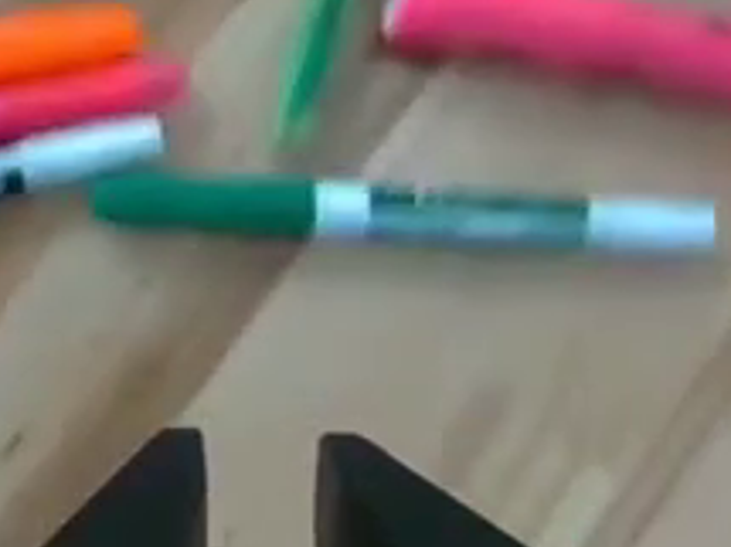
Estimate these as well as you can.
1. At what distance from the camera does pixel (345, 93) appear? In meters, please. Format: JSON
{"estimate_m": 0.248}
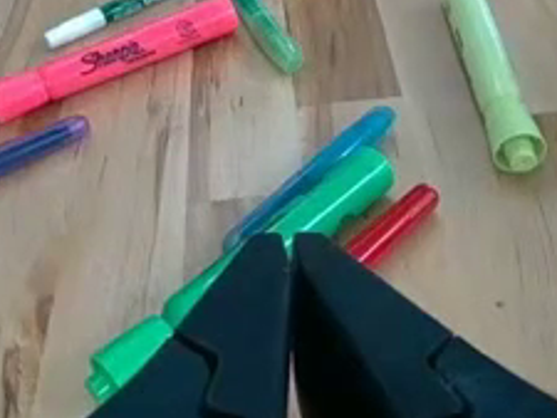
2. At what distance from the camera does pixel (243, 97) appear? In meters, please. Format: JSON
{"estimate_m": 0.338}
